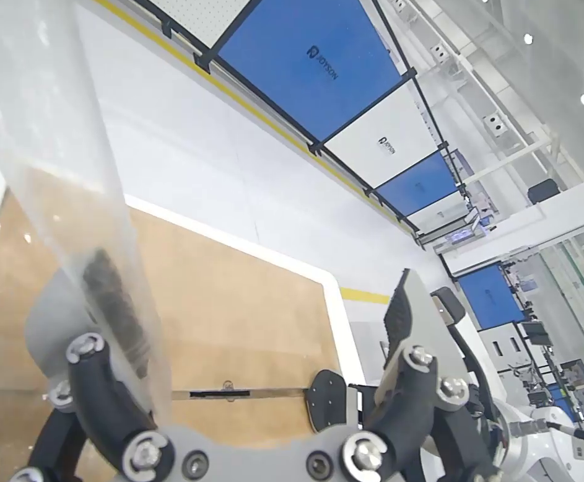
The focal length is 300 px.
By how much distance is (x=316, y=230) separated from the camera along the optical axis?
248.8 cm

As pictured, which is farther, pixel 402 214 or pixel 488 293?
pixel 488 293

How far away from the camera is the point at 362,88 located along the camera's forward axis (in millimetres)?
2828

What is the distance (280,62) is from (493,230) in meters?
6.01

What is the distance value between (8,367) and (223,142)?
190.4cm

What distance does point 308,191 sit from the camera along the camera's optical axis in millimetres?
2728

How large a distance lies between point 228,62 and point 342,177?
203.6 centimetres

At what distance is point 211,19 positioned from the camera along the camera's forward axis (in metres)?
1.94

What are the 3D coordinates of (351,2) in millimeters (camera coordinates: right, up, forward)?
(409, 1655, 2118)

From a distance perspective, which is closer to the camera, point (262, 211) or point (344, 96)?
point (262, 211)

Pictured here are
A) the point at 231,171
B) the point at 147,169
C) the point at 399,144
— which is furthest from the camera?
the point at 399,144

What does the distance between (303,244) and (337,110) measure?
155.6 cm

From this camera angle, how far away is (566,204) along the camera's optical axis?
18.999ft

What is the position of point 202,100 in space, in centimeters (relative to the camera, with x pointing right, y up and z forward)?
(-60.4, 95.0, 197.3)

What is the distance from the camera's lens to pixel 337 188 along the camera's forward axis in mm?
3502

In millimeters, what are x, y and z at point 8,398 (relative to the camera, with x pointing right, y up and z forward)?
(-233, -129, 202)

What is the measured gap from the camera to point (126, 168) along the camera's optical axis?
3.901ft

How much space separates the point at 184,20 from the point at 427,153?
124.71 inches

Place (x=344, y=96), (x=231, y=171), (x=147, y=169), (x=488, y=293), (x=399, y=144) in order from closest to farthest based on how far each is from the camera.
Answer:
(x=147, y=169)
(x=231, y=171)
(x=344, y=96)
(x=399, y=144)
(x=488, y=293)

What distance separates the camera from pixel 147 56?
1691 mm

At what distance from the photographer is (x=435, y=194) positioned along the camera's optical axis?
4.94 meters

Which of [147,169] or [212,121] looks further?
[212,121]

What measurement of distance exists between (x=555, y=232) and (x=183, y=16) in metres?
7.02
